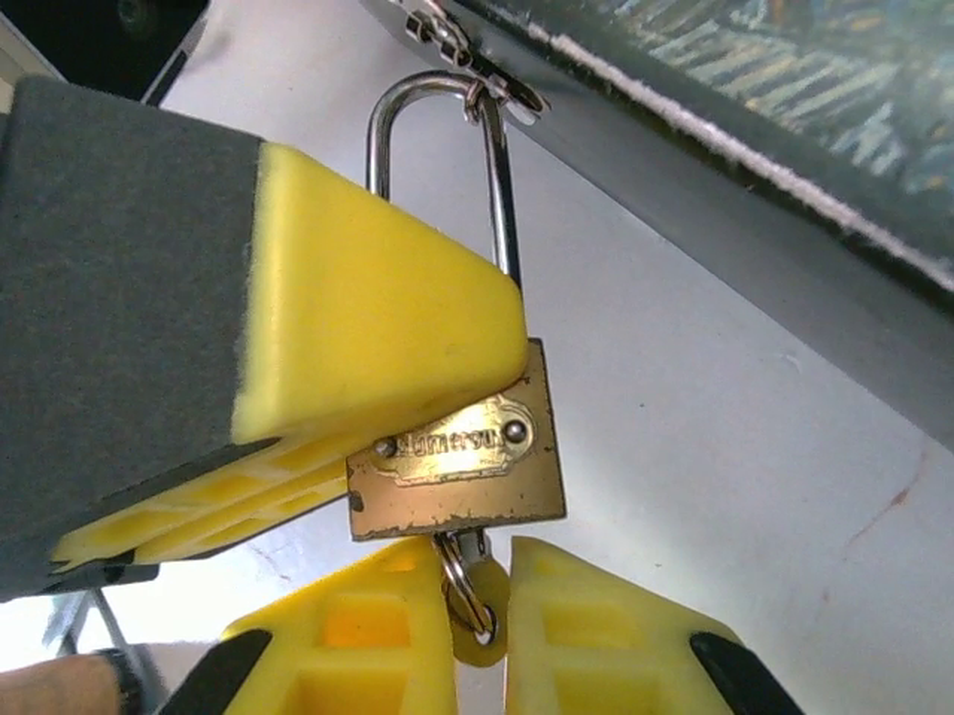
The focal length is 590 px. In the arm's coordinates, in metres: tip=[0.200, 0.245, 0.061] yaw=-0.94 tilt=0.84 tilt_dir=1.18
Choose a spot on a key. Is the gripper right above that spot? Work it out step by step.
Key: at (477, 623)
Going straight down, the gripper lands at: (592, 543)
Gap right in the image: about 0.005 m (measured in the arm's xy plane; from this camera angle, the point appears left of the landing spot)
Gap up in the image: about -0.006 m
Image right, in the arm's axes = (cos(yaw), sin(yaw)) = (cos(-0.94), sin(-0.94)) = (0.590, -0.808)
Image up, in the arm's axes = (-sin(yaw), cos(yaw)) = (0.808, 0.590)
Move = gap right * image right + gap up * image up = 0.005 * (0.590, -0.808) + (-0.006) * (0.808, 0.590) = (-0.002, -0.008) m
Goal = tip + move = (0.200, 0.245) + (-0.002, -0.008) = (0.198, 0.237) m
Length of the move = sqrt((-0.002)^2 + (-0.008)^2) = 0.008 m
Lined up (within 0.02 m)? 0.008 < 0.02, so yes
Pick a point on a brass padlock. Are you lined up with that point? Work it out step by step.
Brass padlock: at (455, 455)
Going straight down, the gripper lands at: (592, 543)
Gap right in the image: about 0.006 m (measured in the arm's xy plane; from this camera angle, the point appears left of the landing spot)
Gap up in the image: about 0.017 m
Image right, in the arm's axes = (cos(yaw), sin(yaw)) = (cos(-0.94), sin(-0.94)) = (0.590, -0.808)
Image up, in the arm's axes = (-sin(yaw), cos(yaw)) = (0.808, 0.590)
Move = gap right * image right + gap up * image up = 0.006 * (0.590, -0.808) + 0.017 * (0.808, 0.590) = (0.017, 0.005) m
Goal = tip + move = (0.200, 0.245) + (0.017, 0.005) = (0.217, 0.250) m
Length of the move = sqrt(0.017^2 + 0.005^2) = 0.018 m
Lined up (within 0.02 m)? 0.018 < 0.02, so yes
